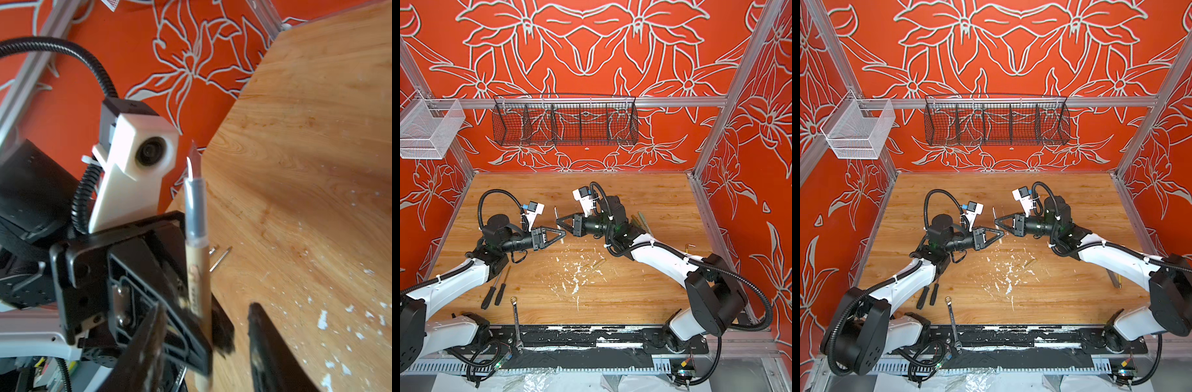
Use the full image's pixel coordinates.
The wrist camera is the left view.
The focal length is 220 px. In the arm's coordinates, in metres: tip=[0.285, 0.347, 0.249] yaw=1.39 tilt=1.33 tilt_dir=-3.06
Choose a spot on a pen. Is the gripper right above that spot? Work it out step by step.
Pen: pixel (197, 244)
Where the gripper would land: (376, 363)
Offset right in the picture ≈ 0.007 m (as if seen from straight overhead; perspective puts the point's pixel left of the landing spot)
Offset up in the picture ≈ 0.025 m
Picture right, in the arm's axes = (cos(yaw), sin(yaw)) = (cos(1.39), sin(1.39)) = (0.180, 0.984)
Picture up, in the arm's axes = (-sin(yaw), cos(yaw)) = (-0.984, 0.180)
Move = offset right × picture right + offset up × picture up = 0.007 × (0.180, 0.984) + 0.025 × (-0.984, 0.180) = (-0.023, 0.011) m
Goal = tip + move = (0.285, 0.347) + (-0.023, 0.011) = (0.262, 0.358) m
Distance to move = √((-0.023)² + 0.011²) = 0.025 m
Lined up (within 0.02 m)? 0.025 ≥ 0.02, so no
